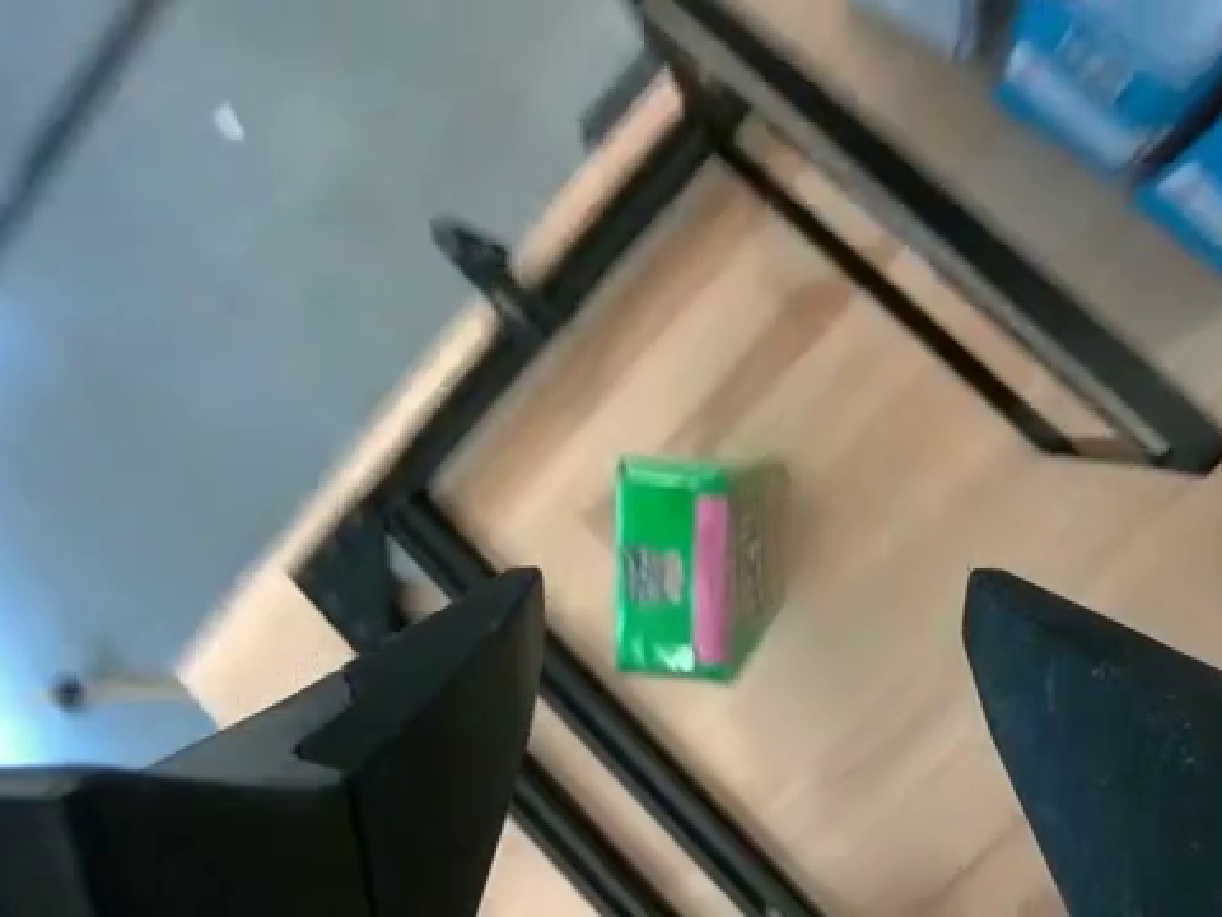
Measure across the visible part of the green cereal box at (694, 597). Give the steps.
Physical span ≈ 6.9 cm
Endpoints: (691, 675), (700, 461)
Span in pixels = √((700 − 691)² + (675 − 461)²) = 214 px
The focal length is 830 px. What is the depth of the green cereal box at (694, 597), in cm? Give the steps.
Distance = focal length × physical span ÷ span in pixels = 830 × 6.9 ÷ 214 = 26.8 cm
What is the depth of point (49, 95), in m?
1.52
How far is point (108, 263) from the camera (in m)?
1.50
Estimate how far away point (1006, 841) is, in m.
0.37
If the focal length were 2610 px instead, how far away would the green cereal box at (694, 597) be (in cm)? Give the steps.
Distance = focal length × physical span ÷ span in pixels = 2610 × 6.9 ÷ 214 = 84.2 cm
